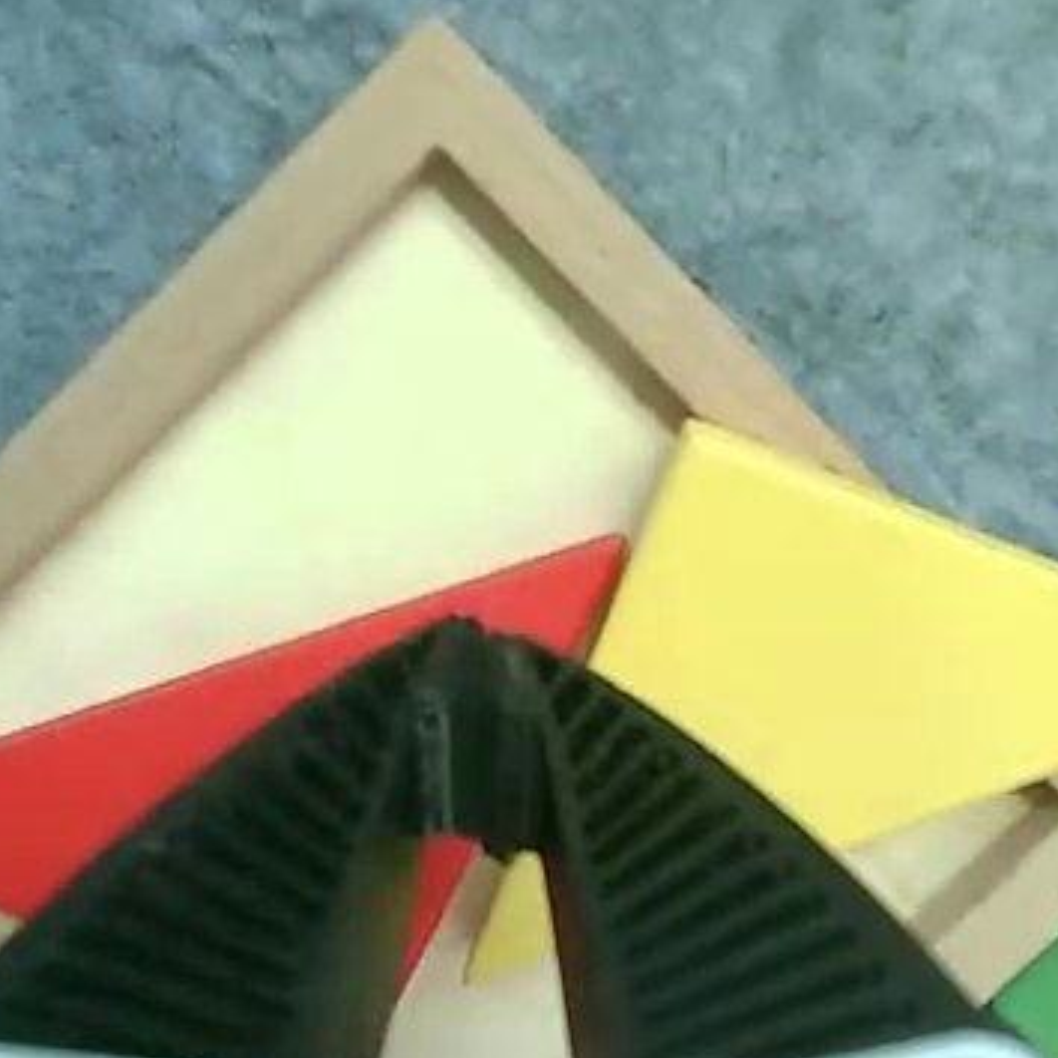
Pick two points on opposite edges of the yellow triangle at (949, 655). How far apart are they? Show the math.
Real size ≈ 3.4 cm
Edge pixels: (880, 831), (995, 542)
Apparent size = √((995 − 880)² + (831 − 542)²) = 311 px
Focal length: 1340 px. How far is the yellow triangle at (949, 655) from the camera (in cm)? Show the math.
Depth = focal length × real size ÷ apparent size = 1340 × 3.4 ÷ 311 = 14.6 cm
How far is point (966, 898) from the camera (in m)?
0.155
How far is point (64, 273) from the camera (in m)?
0.155
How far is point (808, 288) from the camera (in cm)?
15.5
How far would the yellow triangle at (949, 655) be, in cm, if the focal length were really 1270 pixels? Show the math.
Depth = focal length × real size ÷ apparent size = 1270 × 3.4 ÷ 311 = 13.9 cm
